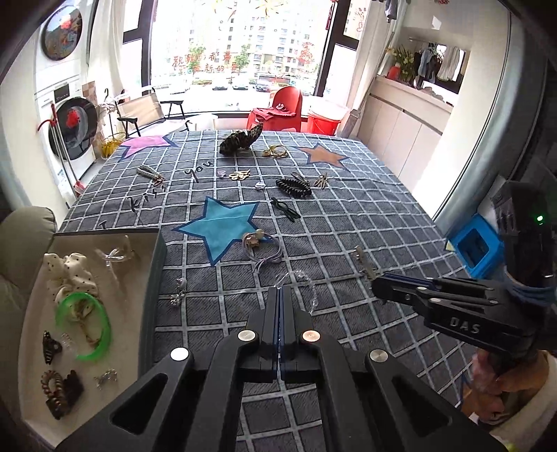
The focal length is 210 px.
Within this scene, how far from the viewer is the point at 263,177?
0.399m

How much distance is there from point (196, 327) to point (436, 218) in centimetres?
135.1

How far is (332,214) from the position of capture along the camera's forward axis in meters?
0.352

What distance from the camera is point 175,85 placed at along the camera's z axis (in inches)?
59.67

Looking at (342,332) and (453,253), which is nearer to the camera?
(342,332)

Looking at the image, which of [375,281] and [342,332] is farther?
[342,332]

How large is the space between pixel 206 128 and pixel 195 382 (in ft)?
6.585

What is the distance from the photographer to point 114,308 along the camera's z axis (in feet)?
0.597

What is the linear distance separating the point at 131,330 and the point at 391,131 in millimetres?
2082

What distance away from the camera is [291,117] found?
1583 mm

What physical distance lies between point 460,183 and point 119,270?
4.502 ft

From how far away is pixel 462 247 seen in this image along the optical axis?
1.012m

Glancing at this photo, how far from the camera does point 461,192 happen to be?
0.843 m

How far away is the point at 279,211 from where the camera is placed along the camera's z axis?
0.336 meters

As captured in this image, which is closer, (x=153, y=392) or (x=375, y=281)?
(x=153, y=392)

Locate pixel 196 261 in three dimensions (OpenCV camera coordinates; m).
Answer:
(-0.105, 0.029, 0.251)

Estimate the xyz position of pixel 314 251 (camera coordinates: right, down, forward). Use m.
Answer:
(0.046, 0.018, 0.290)
